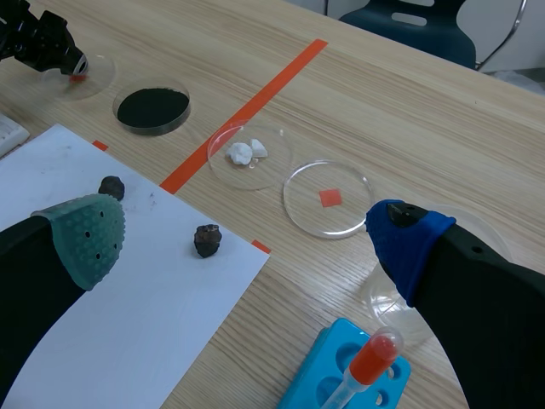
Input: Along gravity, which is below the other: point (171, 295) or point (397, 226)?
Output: point (171, 295)
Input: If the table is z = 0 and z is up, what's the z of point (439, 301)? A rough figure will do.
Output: 196 mm
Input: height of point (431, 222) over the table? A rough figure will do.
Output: 205 mm
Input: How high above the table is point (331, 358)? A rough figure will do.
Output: 32 mm
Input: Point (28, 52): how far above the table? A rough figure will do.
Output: 58 mm
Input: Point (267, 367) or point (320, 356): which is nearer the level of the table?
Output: point (267, 367)
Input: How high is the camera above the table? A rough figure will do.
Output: 285 mm
